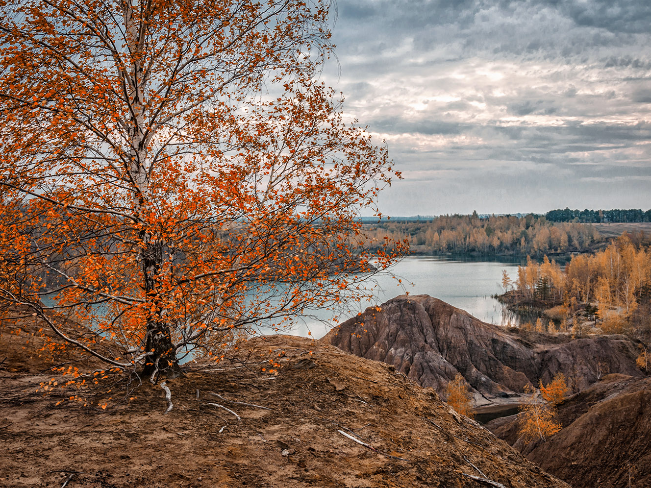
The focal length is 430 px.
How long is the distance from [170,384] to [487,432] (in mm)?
6389

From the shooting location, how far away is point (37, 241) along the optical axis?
707 centimetres

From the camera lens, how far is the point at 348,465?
5559 mm

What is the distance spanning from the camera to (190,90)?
8085 millimetres

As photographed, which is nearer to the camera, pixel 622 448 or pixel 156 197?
pixel 156 197

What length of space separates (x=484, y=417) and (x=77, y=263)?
175 feet

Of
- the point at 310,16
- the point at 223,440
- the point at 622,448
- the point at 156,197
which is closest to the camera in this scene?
the point at 223,440

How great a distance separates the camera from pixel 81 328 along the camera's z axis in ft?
28.4

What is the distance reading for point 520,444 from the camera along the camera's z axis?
116ft

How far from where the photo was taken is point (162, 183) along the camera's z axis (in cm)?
816

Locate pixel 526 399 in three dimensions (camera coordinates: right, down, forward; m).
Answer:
(25.81, 20.02, 55.33)

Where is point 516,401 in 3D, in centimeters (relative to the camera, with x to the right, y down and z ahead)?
(2488, 2048, 5609)

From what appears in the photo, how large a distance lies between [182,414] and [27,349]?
5815mm

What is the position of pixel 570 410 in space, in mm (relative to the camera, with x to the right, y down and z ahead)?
(21967, 14934, 38560)

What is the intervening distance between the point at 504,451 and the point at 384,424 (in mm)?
2725

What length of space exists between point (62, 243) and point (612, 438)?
34610 mm

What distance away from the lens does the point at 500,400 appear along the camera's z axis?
56363 mm

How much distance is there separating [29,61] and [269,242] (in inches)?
176

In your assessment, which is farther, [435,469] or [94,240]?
[94,240]

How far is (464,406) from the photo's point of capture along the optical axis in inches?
1733

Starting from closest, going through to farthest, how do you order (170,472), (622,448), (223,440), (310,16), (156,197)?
(170,472) < (223,440) < (156,197) < (310,16) < (622,448)

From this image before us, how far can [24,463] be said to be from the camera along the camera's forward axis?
4784 mm

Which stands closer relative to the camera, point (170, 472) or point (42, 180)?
point (170, 472)
